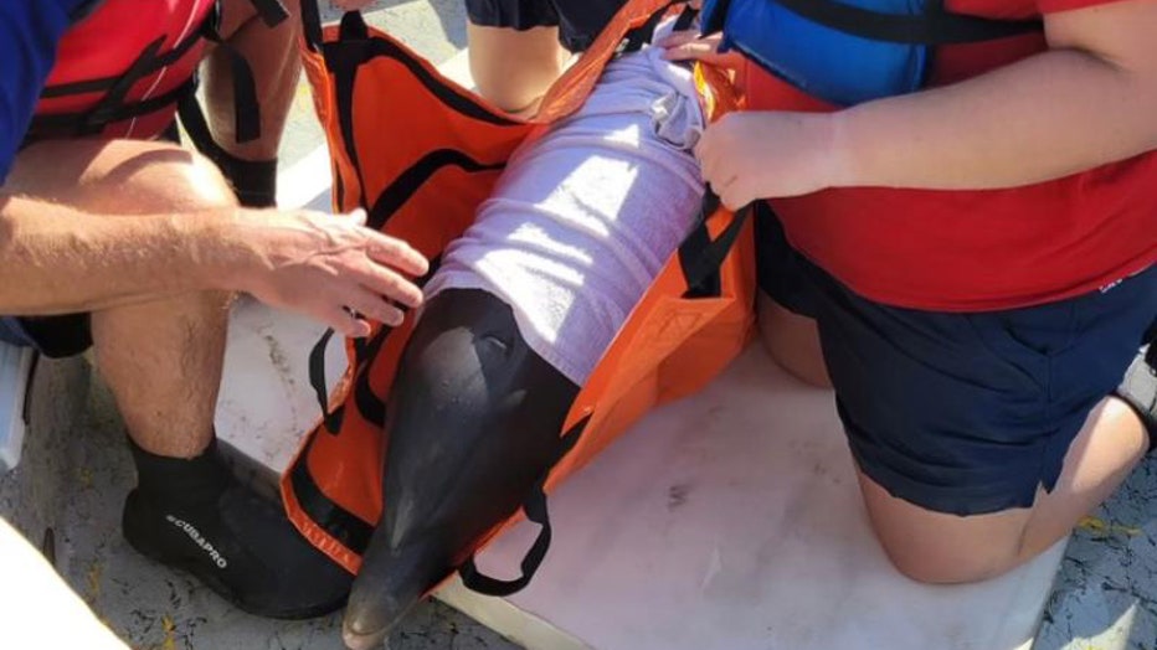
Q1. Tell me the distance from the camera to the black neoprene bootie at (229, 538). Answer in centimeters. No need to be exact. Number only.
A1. 208

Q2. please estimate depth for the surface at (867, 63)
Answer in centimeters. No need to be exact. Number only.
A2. 181

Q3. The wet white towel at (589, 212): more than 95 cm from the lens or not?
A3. Yes

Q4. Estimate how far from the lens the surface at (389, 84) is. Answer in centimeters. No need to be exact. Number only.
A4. 208

